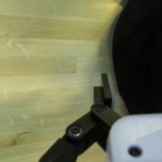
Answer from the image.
When you look at this picture and think about how far things are from the camera, which would you say is nearer, point (53,146) or point (48,138)? -> Pretty sure it's point (53,146).
Depth-wise, point (159,13) or point (92,92): which comes first? -> Should be point (159,13).
Estimate depth: point (77,61). -> That's 26.1 centimetres.
How far would I have to move to get from point (77,61) to point (92,92) in a straight line? -> roughly 7.1 centimetres
